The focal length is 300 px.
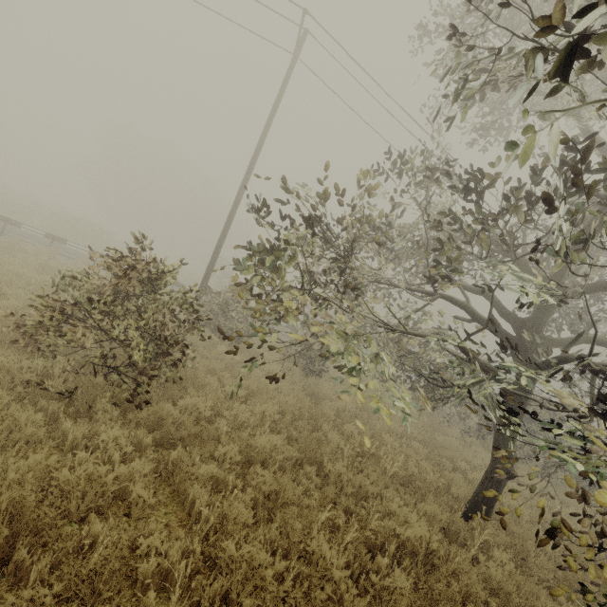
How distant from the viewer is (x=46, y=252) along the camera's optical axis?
1332cm

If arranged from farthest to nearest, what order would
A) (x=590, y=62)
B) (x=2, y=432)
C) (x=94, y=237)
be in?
(x=94, y=237) > (x=2, y=432) > (x=590, y=62)

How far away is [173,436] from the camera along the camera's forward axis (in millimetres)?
5082

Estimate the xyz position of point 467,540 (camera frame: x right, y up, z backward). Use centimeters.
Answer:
(302, -436, -559)

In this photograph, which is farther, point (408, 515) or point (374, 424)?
point (374, 424)

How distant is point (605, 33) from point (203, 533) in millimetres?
5311

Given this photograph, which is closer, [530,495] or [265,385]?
[265,385]

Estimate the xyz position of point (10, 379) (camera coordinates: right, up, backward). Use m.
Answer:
(-4.56, -1.19, -4.73)

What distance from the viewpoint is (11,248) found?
11852 mm

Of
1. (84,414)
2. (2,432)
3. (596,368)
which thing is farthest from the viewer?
(84,414)

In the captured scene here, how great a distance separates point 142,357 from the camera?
513cm

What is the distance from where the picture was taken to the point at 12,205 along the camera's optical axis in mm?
24156

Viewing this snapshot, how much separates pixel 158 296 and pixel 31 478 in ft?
11.7

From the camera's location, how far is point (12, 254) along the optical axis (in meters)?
12.7

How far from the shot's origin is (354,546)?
4180mm

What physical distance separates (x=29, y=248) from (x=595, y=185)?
59.5 feet

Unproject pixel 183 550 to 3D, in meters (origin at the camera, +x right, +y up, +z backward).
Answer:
(-1.34, -2.76, -3.39)

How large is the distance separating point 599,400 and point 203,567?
4621 millimetres

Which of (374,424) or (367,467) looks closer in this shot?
(367,467)

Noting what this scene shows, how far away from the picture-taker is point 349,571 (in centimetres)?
380

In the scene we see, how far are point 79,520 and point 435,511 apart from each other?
5.65 metres

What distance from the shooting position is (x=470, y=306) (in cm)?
674
